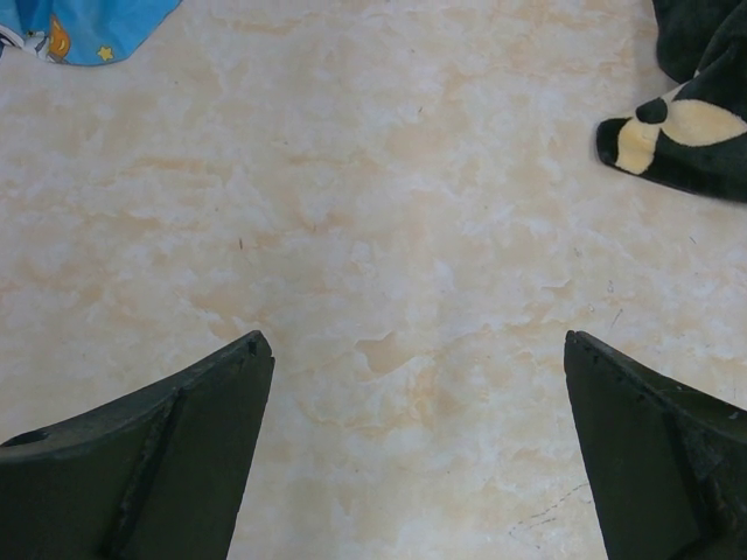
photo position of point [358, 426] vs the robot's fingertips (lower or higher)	Lower.
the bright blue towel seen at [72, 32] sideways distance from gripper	Left 26.8 cm.
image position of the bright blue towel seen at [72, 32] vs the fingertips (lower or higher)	Higher.
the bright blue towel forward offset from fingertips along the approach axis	31.5 cm.
